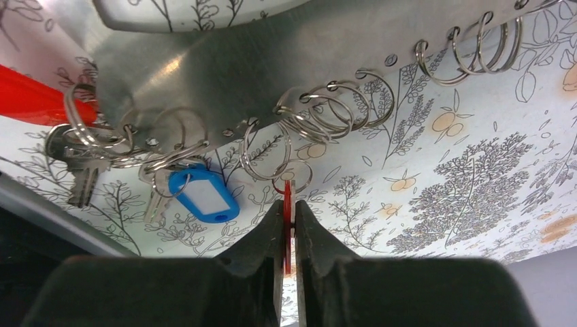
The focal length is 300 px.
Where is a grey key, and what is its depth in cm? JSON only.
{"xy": [87, 163], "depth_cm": 10.9}
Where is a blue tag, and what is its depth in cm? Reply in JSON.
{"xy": [205, 197], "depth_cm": 13.6}
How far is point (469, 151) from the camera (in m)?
0.157
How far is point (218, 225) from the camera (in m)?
0.164
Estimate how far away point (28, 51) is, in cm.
7.7
